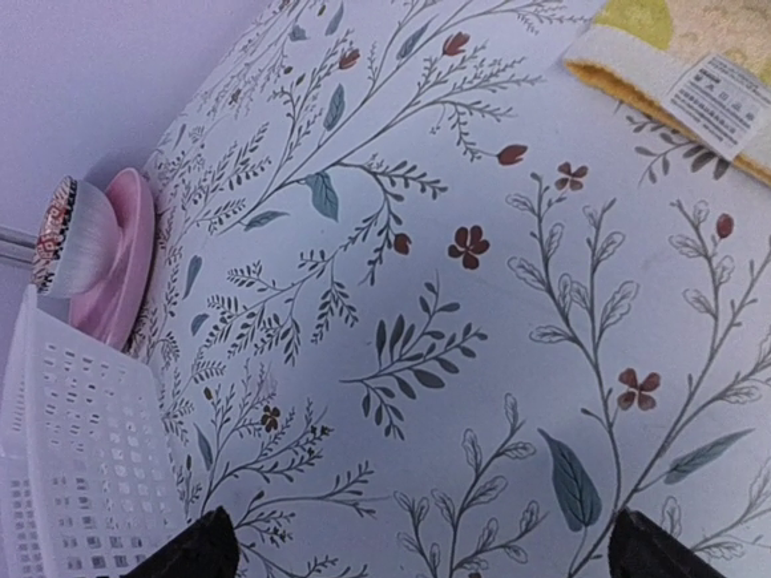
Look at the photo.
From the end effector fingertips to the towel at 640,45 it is 6.6 inches.
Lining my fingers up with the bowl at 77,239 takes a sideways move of 11.7 inches to the left.
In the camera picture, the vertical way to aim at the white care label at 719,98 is up.
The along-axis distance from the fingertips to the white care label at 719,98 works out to 2.6 inches.
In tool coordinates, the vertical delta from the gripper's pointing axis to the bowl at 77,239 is 0.4 inches up.
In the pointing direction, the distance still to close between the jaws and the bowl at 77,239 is 9.6 inches.
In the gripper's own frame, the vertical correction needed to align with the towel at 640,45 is 4.6 inches up.
